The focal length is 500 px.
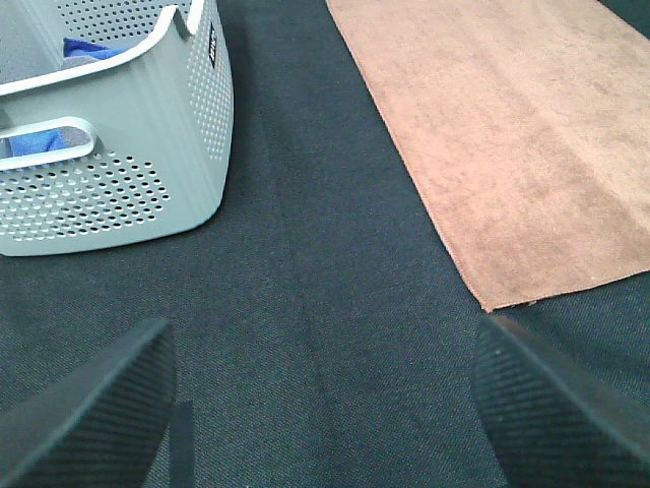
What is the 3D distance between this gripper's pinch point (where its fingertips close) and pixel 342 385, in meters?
0.256

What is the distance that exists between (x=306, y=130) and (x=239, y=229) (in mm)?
148

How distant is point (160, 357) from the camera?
10.9 centimetres

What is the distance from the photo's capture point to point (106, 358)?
0.311 ft

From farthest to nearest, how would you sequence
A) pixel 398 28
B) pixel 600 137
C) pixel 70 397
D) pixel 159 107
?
pixel 398 28 → pixel 600 137 → pixel 159 107 → pixel 70 397

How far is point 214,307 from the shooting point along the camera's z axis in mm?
417

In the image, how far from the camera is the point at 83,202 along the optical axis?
413 millimetres

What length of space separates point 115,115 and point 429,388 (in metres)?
0.293

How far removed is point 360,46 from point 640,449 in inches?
25.10

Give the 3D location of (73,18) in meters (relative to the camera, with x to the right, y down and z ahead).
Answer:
(-0.332, -0.270, 0.673)

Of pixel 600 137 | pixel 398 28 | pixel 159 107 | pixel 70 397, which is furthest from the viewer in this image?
pixel 398 28

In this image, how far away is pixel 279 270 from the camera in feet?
1.424

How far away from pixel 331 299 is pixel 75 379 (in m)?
0.328

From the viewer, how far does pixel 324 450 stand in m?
0.334

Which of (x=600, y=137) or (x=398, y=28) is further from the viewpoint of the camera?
(x=398, y=28)

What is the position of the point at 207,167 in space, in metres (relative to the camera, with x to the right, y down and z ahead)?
(-0.102, -0.048, 0.445)

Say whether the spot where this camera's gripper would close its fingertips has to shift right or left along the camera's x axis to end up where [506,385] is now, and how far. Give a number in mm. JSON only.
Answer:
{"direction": "right", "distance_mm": 37}

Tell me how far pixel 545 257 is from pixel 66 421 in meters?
0.409

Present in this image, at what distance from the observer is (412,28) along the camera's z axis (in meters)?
0.660

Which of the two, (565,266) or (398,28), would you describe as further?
(398,28)

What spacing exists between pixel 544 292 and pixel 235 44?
1.675 ft

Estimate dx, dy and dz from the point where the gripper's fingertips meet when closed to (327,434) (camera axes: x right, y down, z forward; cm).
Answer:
(0.3, 11.2, 22.0)

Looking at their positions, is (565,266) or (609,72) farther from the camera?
(609,72)

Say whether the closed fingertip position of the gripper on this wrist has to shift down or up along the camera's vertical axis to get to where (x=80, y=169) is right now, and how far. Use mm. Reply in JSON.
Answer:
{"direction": "up", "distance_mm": 72}

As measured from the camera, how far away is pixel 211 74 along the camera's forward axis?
48.0cm

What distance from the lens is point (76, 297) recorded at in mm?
440

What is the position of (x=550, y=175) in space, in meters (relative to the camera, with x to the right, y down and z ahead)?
(0.213, -0.043, 0.473)
